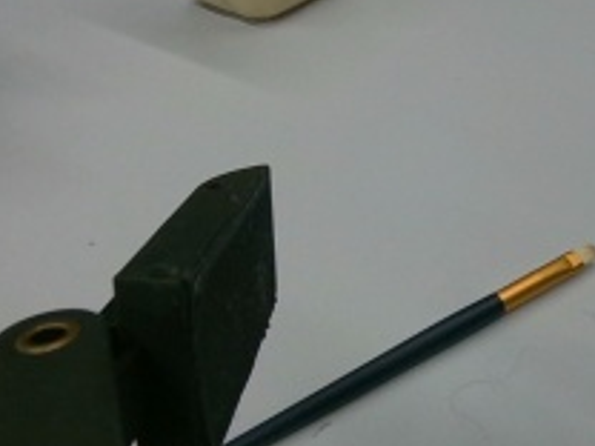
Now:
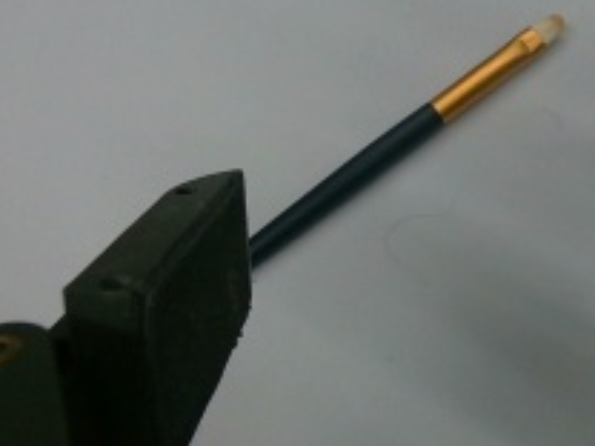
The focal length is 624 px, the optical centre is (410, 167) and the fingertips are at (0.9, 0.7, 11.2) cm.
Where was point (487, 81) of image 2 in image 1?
[541, 283]
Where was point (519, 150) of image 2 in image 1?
[566, 339]
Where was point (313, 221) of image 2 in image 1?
[389, 375]
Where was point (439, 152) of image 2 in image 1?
[499, 334]
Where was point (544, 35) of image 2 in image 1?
[583, 257]
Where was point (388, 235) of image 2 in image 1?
[453, 395]
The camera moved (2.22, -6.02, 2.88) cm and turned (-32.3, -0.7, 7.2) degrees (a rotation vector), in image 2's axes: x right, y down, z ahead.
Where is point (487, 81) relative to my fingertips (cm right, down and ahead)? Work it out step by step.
Same point in image 1: (541, 283)
Lens distortion: small
With the camera's turn undone = (541, 283) rotated by (32.3, 0.7, -7.2) degrees = (549, -101)
Parallax in y = -101 - 81 = -182 px
Pixels from centre = -101 - 167 = -268 px
Depth = (focal length * move down - pixels from centre * move ahead) / parallax = (624 * (-6.02) - (-268) * 2.88) / (-182) = (-3756.48 - (-771.84)) / (-182) = -2984.64 / (-182) = 16.4 cm
Right of the camera = (x - centre x) * depth / focal length = (487 - 410) * 16.4 / 624 = 2.0 cm
Down from the camera = (y - centre y) * depth / focal length = (81 - 167) * 16.4 / 624 = -2.3 cm
From the fingertips = (right, down, depth) - fingertips = (2.0, -2.3, 16.4) - (0.9, 0.7, 11.2) = (1.1, -3.0, 5.2) cm
Between the fingers? no
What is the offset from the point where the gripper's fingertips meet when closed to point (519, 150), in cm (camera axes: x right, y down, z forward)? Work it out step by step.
Same point in image 1: (566, 339)
Lens distortion: small
With the camera's turn undone = (566, 339) rotated by (32.3, 0.7, -7.2) degrees = (575, -44)
Parallax in y = -44 - 150 = -194 px
Pixels from centre = -44 - 167 = -211 px
Depth = (focal length * move down - pixels from centre * move ahead) / parallax = (624 * (-6.02) - (-211) * 2.88) / (-194) = (-3756.48 - (-607.68)) / (-194) = -3148.8 / (-194) = 16.2 cm
Right of the camera = (x - centre x) * depth / focal length = (519 - 410) * 16.2 / 624 = 2.8 cm
Down from the camera = (y - centre y) * depth / focal length = (150 - 167) * 16.2 / 624 = -0.4 cm
From the fingertips = (right, down, depth) - fingertips = (2.8, -0.4, 16.2) - (0.9, 0.7, 11.2) = (1.9, -1.1, 5.0) cm
Between the fingers? no
